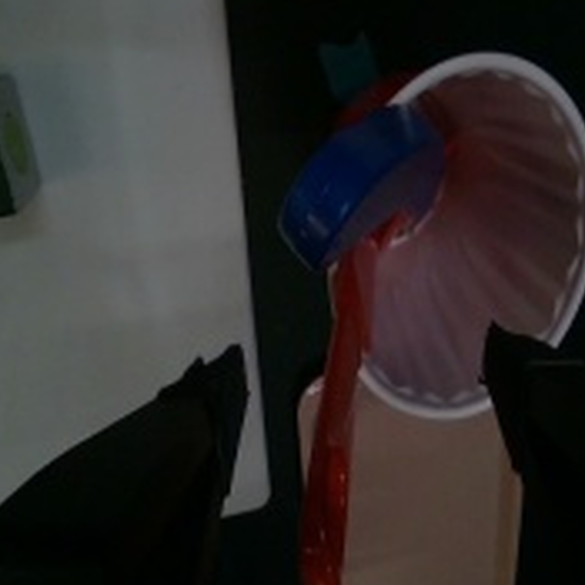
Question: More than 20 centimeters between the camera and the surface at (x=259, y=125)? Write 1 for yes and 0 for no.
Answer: 1

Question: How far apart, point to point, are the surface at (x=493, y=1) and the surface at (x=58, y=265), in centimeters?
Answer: ~25.7 centimeters

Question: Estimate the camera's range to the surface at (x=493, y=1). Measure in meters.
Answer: I'd say 0.280 meters.

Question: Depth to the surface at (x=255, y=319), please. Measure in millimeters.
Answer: I'd say 313 millimeters.

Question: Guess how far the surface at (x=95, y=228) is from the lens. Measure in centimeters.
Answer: Roughly 28.3 centimeters.

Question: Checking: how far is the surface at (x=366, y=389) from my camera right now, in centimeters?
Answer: I'd estimate 33.1 centimeters.

